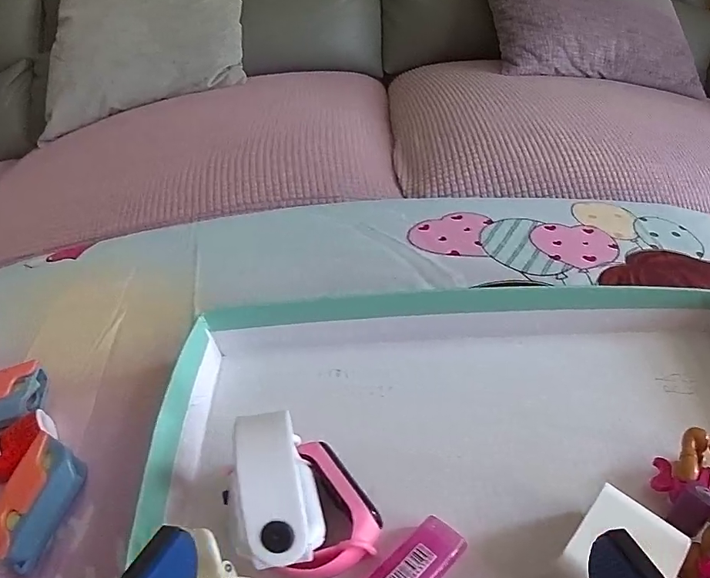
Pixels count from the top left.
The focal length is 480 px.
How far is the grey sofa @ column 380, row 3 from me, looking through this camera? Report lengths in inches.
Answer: About 32.4 in from the camera.
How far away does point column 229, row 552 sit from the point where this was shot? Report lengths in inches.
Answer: That's 6.4 in.
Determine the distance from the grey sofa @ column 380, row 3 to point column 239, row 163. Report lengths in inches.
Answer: Straight line: 23.0 in.
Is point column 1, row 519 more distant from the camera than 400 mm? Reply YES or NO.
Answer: NO
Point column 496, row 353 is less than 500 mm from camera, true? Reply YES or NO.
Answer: YES
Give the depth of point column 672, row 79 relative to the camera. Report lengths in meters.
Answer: Around 0.655 m.
